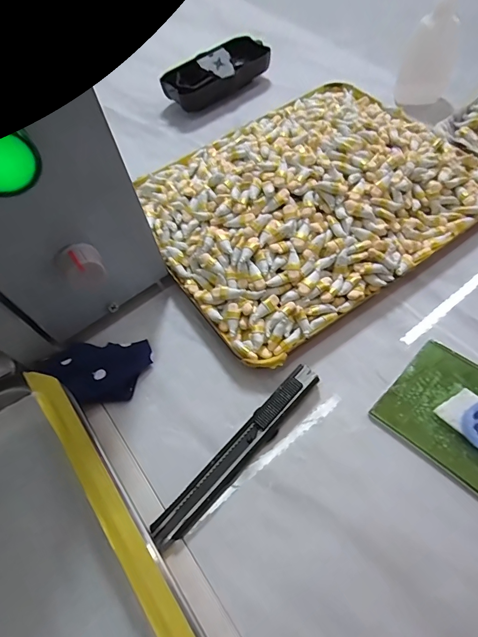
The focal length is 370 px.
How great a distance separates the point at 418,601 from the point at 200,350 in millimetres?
174

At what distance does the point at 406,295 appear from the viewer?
10.07 inches

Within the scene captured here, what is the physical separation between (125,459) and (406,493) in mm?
157

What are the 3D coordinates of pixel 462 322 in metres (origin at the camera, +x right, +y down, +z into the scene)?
(0.145, 0.003, 0.244)

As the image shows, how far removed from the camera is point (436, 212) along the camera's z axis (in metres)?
0.277

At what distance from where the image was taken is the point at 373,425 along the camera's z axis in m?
0.217

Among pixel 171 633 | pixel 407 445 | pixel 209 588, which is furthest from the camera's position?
pixel 407 445

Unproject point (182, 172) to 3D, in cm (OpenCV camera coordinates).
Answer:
(-4.7, -12.2, 31.1)

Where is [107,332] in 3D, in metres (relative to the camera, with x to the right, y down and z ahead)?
(-0.091, 0.010, 0.258)

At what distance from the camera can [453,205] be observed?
0.280 m

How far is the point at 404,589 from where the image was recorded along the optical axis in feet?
0.586

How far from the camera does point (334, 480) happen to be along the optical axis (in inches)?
8.06

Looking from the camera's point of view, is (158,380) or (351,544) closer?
(351,544)

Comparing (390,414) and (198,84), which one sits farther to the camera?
(198,84)

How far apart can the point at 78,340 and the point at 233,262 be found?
116mm

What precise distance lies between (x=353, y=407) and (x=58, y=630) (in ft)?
0.618

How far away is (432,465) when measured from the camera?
8.07 inches

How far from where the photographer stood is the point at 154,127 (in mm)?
370

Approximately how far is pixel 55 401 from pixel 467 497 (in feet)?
0.763

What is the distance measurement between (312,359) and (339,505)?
0.276 ft

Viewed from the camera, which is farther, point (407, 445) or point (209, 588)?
point (407, 445)

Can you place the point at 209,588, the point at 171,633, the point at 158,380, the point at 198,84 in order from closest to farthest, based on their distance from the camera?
the point at 171,633
the point at 209,588
the point at 158,380
the point at 198,84

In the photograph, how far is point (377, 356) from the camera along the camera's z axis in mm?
238
